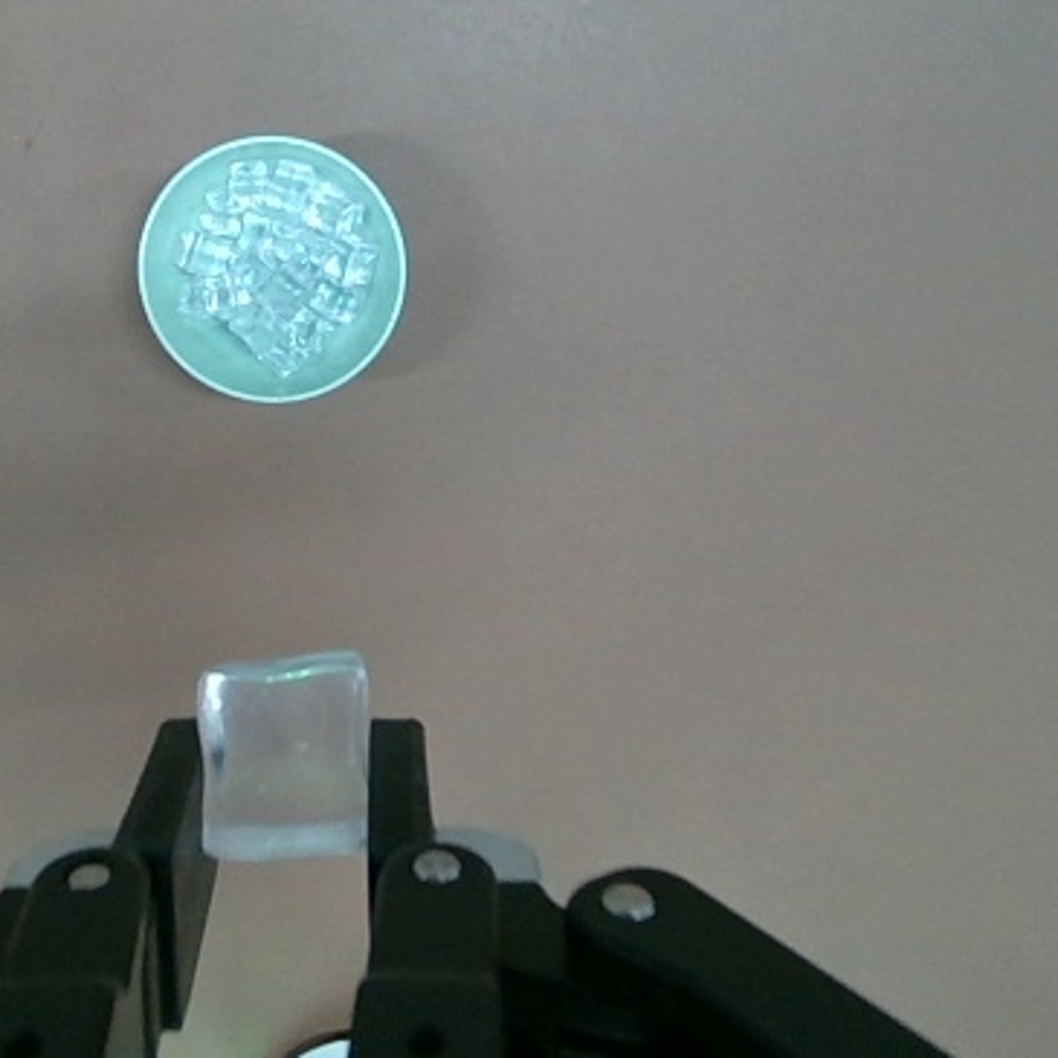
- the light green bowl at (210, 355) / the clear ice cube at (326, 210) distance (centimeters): 9.6
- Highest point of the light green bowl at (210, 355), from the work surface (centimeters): 4.2
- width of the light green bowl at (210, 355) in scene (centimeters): 13.4
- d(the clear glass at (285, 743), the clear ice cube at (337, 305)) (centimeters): 43.5
